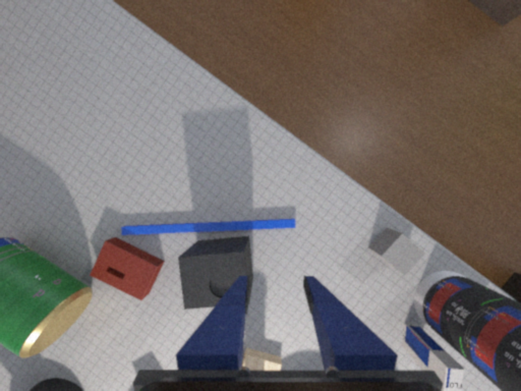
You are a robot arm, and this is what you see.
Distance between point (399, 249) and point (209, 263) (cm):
19.0
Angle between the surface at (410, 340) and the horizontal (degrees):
90
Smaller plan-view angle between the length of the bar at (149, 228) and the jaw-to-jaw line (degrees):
3
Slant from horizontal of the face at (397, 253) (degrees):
0
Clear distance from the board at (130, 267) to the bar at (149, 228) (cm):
0.9
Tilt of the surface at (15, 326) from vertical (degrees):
76
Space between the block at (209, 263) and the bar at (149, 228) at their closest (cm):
0.9
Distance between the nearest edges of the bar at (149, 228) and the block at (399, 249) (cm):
8.8
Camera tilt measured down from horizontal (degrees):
86
